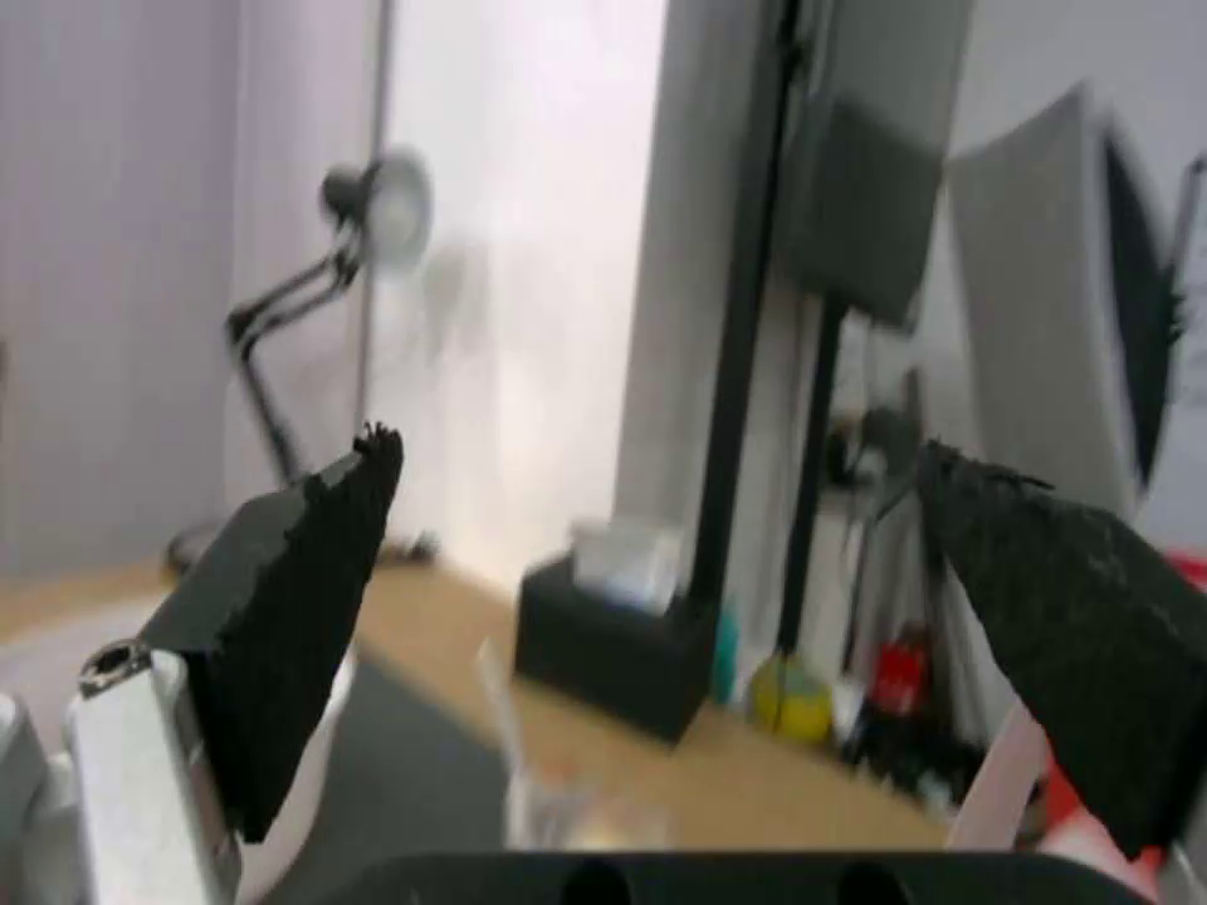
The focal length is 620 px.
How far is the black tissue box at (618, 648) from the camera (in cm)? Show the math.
Actual span ≈ 22.6 cm
Opposite edges: (519, 615), (710, 679)
Apparent span = √((710 − 519)² + (679 − 615)²) = 201 px
Depth = focal length × actual span ÷ apparent span = 620 × 22.6 ÷ 201 = 69.7 cm
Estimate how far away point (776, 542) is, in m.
1.409
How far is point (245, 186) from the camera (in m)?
1.224
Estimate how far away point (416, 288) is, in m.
1.034
